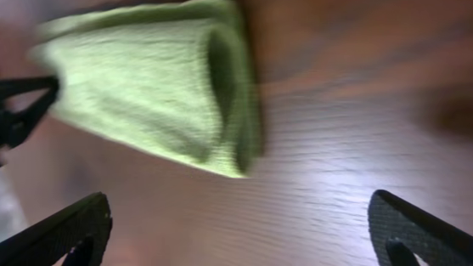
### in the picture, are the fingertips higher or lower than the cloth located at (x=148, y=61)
lower

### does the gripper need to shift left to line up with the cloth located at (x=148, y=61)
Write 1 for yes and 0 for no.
1

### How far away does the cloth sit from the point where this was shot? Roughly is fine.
about 0.16 m

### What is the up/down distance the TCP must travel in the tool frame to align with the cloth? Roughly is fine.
up by 0.03 m

